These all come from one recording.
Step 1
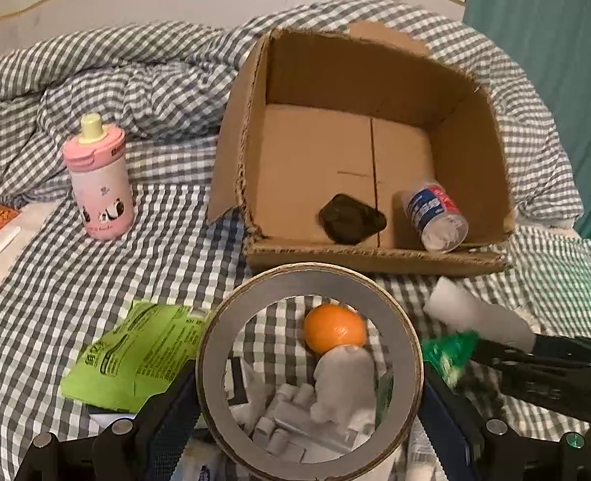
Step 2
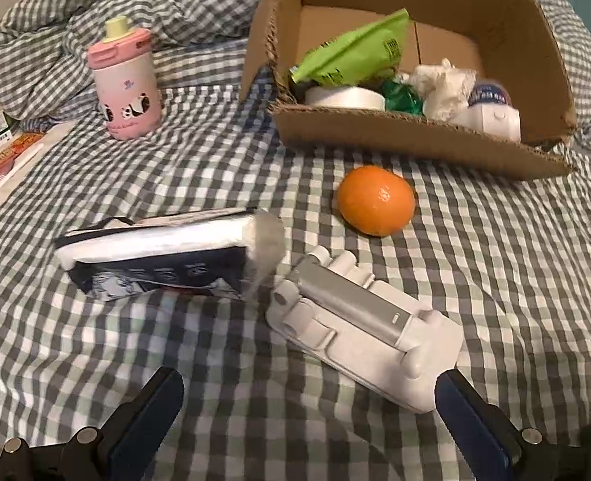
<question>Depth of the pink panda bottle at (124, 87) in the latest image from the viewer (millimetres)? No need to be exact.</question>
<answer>Maybe 292 millimetres.</answer>
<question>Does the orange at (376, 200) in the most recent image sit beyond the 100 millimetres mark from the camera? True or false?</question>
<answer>True</answer>
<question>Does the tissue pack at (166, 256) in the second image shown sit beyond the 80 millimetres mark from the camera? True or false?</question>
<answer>True</answer>
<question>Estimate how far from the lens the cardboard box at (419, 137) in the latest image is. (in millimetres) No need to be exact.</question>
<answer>Approximately 233 millimetres.</answer>
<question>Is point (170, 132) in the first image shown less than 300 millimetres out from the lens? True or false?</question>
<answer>False</answer>
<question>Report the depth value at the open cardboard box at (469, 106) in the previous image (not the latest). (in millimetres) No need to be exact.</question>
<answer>Roughly 347 millimetres.</answer>
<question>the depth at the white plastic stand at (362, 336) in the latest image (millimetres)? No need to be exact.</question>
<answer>The depth is 149 millimetres.</answer>
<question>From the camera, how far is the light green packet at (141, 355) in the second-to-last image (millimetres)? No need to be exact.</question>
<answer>Somewhere near 171 millimetres.</answer>
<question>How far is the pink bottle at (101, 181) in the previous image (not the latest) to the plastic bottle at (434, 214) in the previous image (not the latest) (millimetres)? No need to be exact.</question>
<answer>It's about 395 millimetres.</answer>
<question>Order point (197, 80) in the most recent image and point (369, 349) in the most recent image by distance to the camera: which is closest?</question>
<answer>Looks like point (369, 349) in the most recent image.</answer>
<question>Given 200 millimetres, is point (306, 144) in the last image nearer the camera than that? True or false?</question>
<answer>False</answer>
